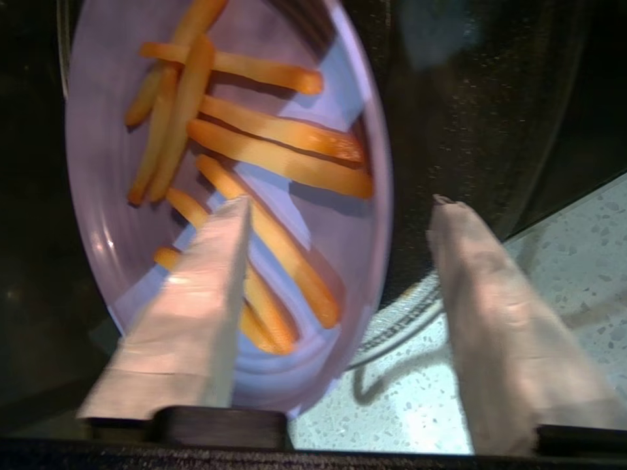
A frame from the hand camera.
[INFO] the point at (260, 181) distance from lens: 14.5 cm.
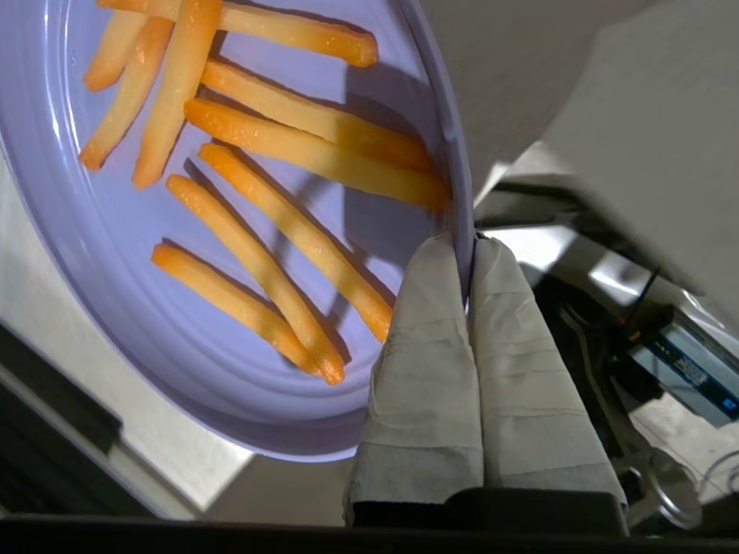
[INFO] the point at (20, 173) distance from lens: 20.2 cm.
